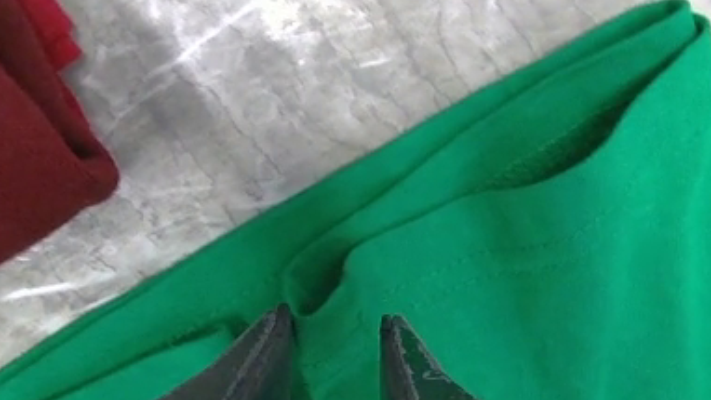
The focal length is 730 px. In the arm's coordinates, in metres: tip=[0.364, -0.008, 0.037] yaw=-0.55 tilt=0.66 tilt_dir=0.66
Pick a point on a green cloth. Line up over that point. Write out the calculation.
Green cloth: at (555, 227)
Spot straight below the gripper: (312, 292)
Offset right in the picture ≈ 0.058 m
Offset up in the picture ≈ 0.014 m
Picture right, in the arm's axes = (cos(yaw), sin(yaw)) = (cos(-0.55), sin(-0.55)) = (0.853, -0.523)
Picture up, in the arm's axes = (-sin(yaw), cos(yaw)) = (0.523, 0.853)
Move = offset right × picture right + offset up × picture up = 0.058 × (0.853, -0.523) + 0.014 × (0.523, 0.853) = (0.057, -0.018) m
Goal = tip + move = (0.364, -0.008) + (0.057, -0.018) = (0.421, -0.026) m
Distance to move = √(0.057² + (-0.018)²) = 0.060 m
Lined up already (within 0.02 m)? 0.060 ≥ 0.02, so no
